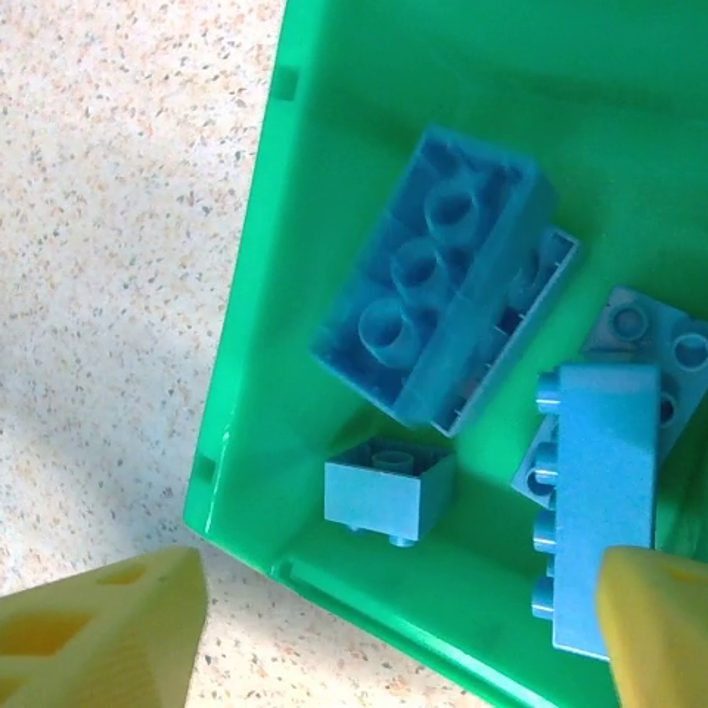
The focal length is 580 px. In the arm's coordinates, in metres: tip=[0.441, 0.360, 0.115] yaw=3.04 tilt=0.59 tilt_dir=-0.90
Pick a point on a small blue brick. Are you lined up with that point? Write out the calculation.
Small blue brick: at (601, 471)
Where the gripper would land: (518, 464)
Gap right in the picture: about 0.026 m
Gap up in the picture: about 0.010 m
Picture right, in the arm's axes = (cos(yaw), sin(yaw)) = (cos(3.04), sin(3.04)) = (-0.995, 0.101)
Picture up, in the arm's axes = (-sin(yaw), cos(yaw)) = (-0.101, -0.995)
Move = gap right * picture right + gap up * picture up = 0.026 * (-0.995, 0.101) + 0.010 * (-0.101, -0.995) = (-0.027, -0.007) m
Target = tip + move = (0.441, 0.360) + (-0.027, -0.007) = (0.414, 0.353) m
Length of the move = sqrt((-0.027)^2 + (-0.007)^2) = 0.028 m
Lined up (within 0.02 m)? 0.028 >= 0.02, so no
